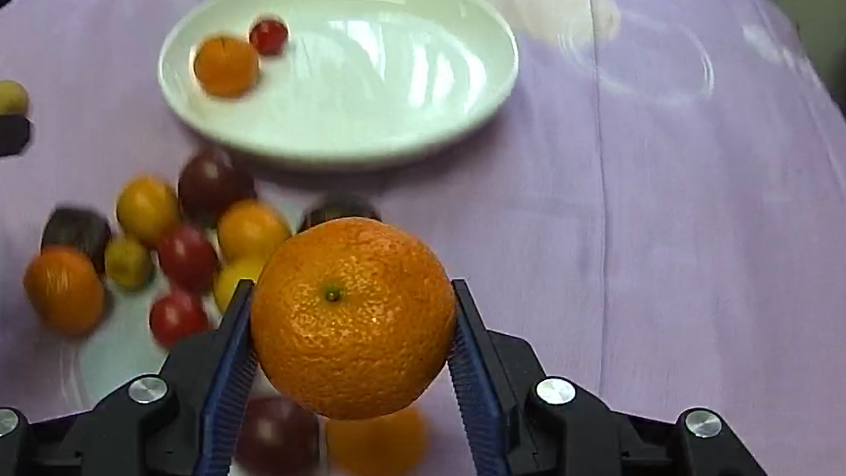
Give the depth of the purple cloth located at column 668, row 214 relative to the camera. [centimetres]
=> 27.0 cm
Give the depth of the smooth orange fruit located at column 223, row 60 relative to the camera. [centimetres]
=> 33.0 cm
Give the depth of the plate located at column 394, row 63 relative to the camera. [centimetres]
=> 37.8 cm
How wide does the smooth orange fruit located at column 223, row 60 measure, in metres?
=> 0.046 m
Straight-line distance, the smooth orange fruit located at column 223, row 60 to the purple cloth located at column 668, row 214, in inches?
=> 11.8 in
